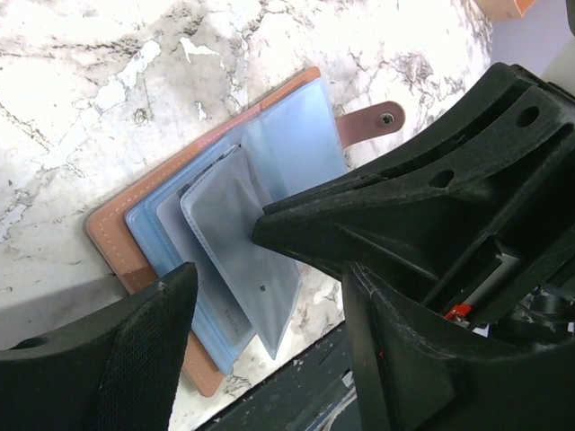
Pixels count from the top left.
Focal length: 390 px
Pixel column 533, row 300 sits deeper in the scene than pixel column 403, row 379, by 306 mm.
In the depth comparison of pixel column 287, row 43 and pixel column 343, row 142, the closer one is pixel column 287, row 43.
Straight-line distance, pixel column 343, row 142 to pixel column 533, row 300: 272 mm.
